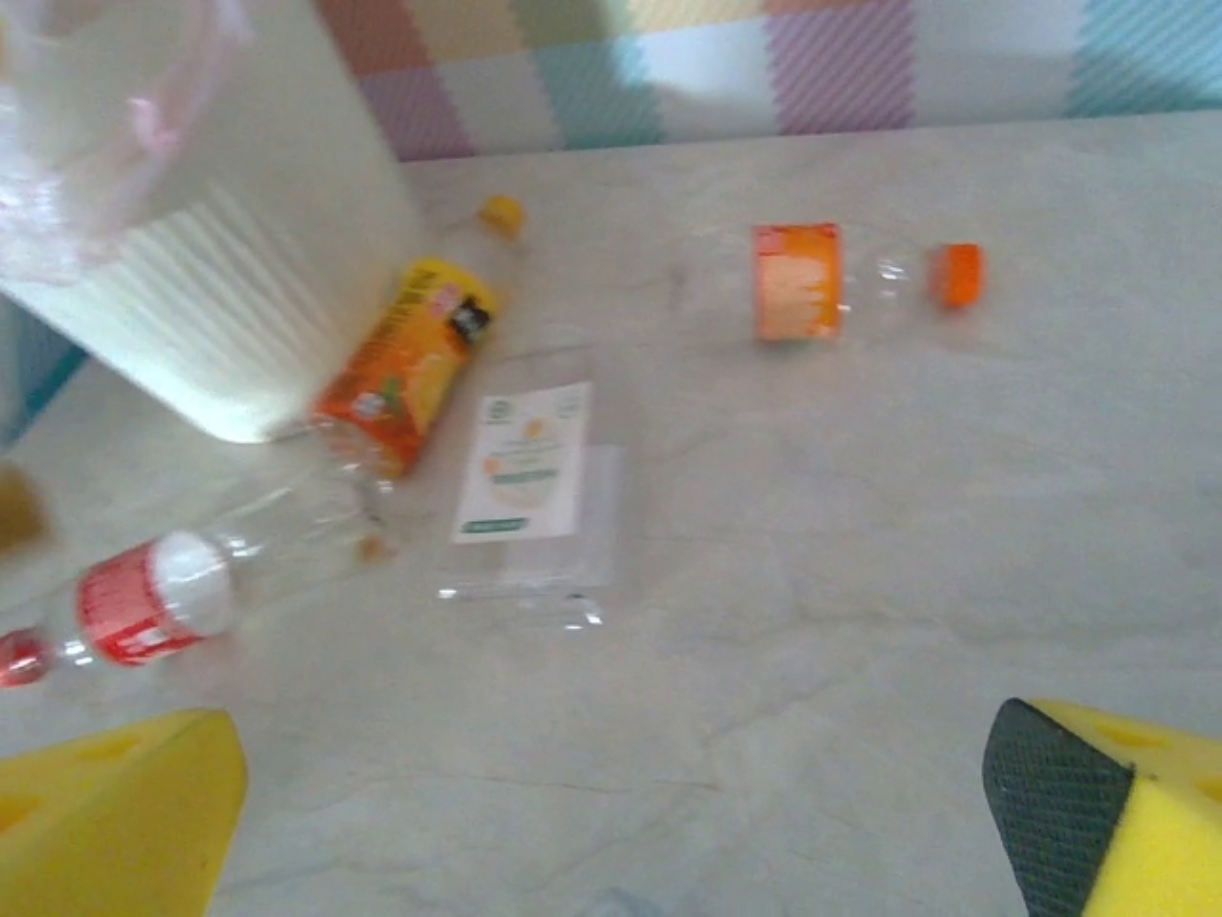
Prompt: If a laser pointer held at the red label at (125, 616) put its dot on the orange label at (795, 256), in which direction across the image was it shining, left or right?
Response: right

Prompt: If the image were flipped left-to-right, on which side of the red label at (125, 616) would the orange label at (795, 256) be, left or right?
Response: left

